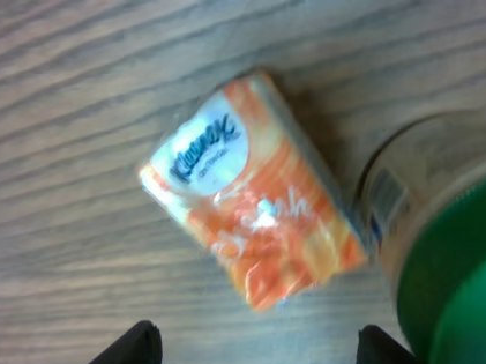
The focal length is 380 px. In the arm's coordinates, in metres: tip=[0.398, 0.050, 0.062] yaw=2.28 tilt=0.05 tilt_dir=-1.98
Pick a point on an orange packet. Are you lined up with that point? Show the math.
Orange packet: at (237, 175)
Where the gripper would land: (270, 258)
Gap right in the picture ≈ -0.011 m
Gap up in the picture ≈ 0.032 m
Picture right, in the arm's axes = (cos(yaw), sin(yaw)) = (cos(2.28), sin(2.28)) = (-0.651, 0.759)
Picture up, in the arm's axes = (-sin(yaw), cos(yaw)) = (-0.759, -0.651)
Move = gap right * picture right + gap up * picture up = -0.011 * (-0.651, 0.759) + 0.032 * (-0.759, -0.651) = (-0.017, -0.029) m
Goal = tip + move = (0.398, 0.050) + (-0.017, -0.029) = (0.381, 0.021) m
Distance to move = sqrt((-0.017)^2 + (-0.029)^2) = 0.034 m
Lined up (within 0.02 m)? 0.034 >= 0.02, so no
